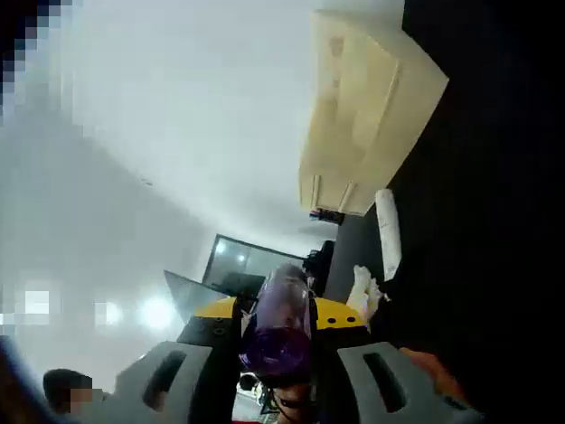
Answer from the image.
Is pixel (319,269) or pixel (223,162) the nearer one? Answer: Pixel (223,162)
From the viewpoint of this shot, is pixel (176,251) under 100 cm away? Answer: No
At what distance from the camera does pixel (205,217) appear? Answer: ~201.9 cm
Which of these is closer to the viewer: pixel (287,117) or pixel (186,295)? Answer: Pixel (287,117)
Depth of pixel (420,183) from the viewer? Answer: ~15.8 cm
What's the distance between pixel (205,217) and pixel (223,162)? Answer: ~140.1 cm
What is the distance between pixel (287,117) and pixel (420,183), measured point to point? Answer: ~40.0 cm
